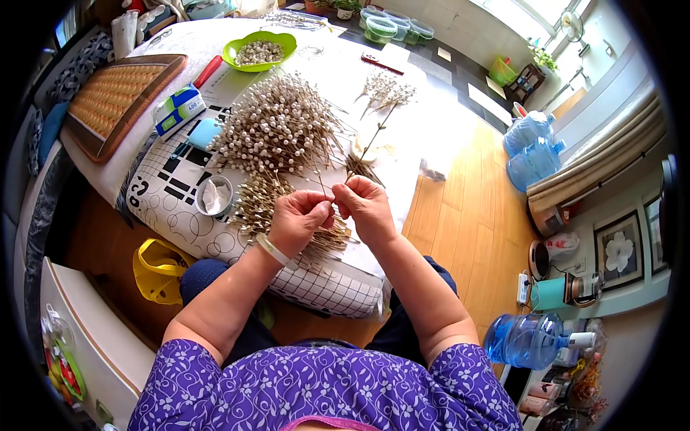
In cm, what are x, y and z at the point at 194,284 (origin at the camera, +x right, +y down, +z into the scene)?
(-24.0, 11.7, 28.8)

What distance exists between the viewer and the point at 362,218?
1.030ft

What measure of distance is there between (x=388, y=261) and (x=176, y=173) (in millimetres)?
490

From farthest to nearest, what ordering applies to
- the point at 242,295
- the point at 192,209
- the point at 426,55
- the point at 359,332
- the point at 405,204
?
the point at 426,55 > the point at 359,332 > the point at 405,204 > the point at 192,209 > the point at 242,295

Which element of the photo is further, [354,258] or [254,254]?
[354,258]

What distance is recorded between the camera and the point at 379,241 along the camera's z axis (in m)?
0.313

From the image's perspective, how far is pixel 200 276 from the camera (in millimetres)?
299

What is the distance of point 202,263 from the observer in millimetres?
324

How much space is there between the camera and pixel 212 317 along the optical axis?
0.786 ft

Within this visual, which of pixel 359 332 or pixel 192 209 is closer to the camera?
pixel 192 209

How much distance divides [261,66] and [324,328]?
90.6 centimetres

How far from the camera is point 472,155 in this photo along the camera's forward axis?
116.0 centimetres

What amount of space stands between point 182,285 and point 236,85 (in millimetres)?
536

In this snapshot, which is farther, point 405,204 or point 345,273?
point 405,204

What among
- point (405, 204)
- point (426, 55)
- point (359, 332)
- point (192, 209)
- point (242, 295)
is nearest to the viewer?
point (242, 295)

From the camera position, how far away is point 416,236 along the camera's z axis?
91.4 centimetres

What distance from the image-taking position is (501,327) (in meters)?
0.729

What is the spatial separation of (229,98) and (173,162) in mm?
228

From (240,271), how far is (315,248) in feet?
0.515

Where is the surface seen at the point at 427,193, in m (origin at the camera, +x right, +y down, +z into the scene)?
(0.409, -0.090, 0.979)

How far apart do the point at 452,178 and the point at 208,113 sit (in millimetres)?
1096

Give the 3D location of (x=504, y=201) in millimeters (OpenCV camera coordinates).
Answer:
(1031, -72, 1112)

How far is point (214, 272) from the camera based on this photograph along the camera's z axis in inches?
12.47
